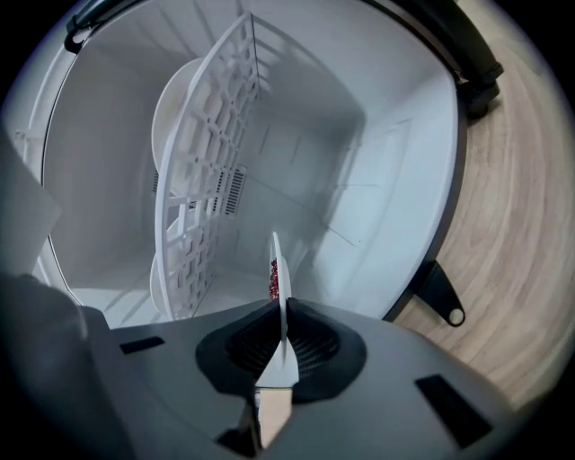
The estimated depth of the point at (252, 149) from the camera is 0.215 metres.
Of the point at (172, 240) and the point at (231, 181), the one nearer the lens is the point at (172, 240).
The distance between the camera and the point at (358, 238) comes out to 0.125 metres.
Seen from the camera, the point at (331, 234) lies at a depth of 0.175 metres.
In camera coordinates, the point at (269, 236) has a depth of 0.271 metres.
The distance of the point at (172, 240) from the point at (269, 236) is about 0.180 metres.
